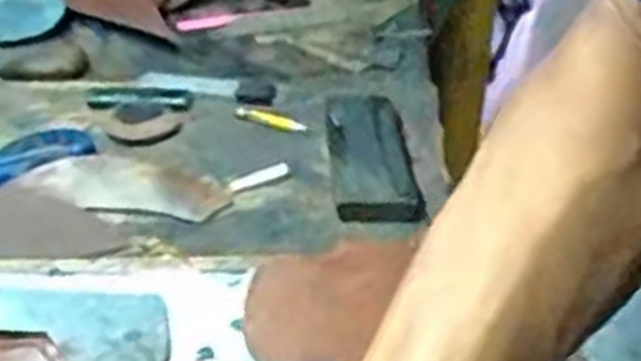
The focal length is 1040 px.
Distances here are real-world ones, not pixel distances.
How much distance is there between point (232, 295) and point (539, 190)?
246mm

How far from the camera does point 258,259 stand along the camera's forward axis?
59.7 centimetres

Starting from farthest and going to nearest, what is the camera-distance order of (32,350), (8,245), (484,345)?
(8,245) > (32,350) > (484,345)

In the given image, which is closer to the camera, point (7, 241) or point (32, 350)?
point (32, 350)

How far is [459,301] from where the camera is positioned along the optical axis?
1.184 feet

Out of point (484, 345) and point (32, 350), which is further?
point (32, 350)

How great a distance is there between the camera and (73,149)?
0.731 meters

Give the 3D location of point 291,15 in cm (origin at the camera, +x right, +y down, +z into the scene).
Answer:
(-2.8, -15.5, 98.5)

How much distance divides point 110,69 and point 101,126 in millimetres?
110

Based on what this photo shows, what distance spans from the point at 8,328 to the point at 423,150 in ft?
1.090

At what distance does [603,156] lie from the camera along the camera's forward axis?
373 mm

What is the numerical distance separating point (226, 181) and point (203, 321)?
0.552 ft

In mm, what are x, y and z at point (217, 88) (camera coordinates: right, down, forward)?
(-82, -73, 822)

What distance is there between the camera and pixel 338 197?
699 millimetres

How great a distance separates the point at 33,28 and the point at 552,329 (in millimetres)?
696

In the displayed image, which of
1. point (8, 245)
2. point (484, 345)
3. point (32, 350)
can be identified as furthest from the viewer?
point (8, 245)

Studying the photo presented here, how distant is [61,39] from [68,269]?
372mm

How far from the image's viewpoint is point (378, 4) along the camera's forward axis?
3.259 feet

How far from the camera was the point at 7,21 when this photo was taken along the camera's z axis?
0.947 metres

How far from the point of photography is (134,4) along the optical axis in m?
1.012

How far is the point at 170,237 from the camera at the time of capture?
66.6 centimetres

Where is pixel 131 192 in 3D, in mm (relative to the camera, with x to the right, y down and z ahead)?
(-127, 8, 693)

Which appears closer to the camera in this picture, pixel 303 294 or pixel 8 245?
pixel 303 294
